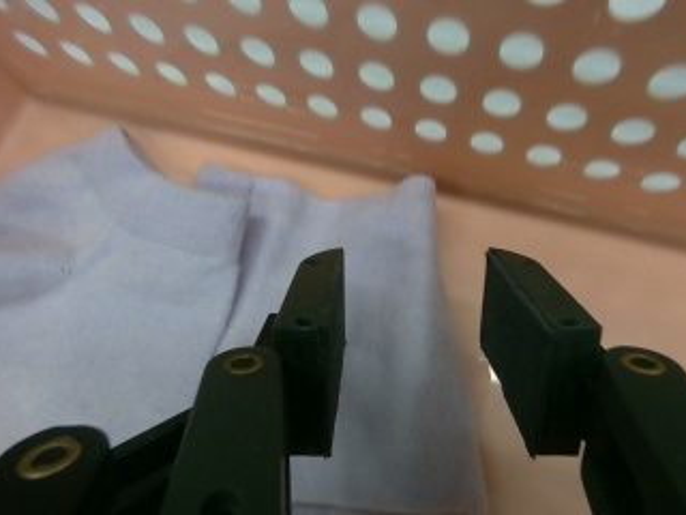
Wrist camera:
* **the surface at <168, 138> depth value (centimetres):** 15.1
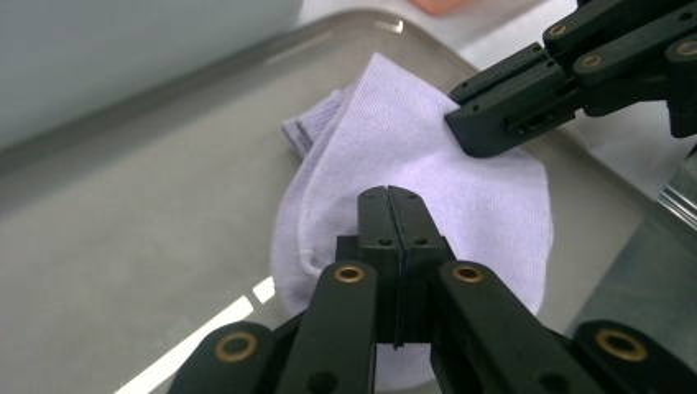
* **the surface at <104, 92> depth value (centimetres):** 13.3
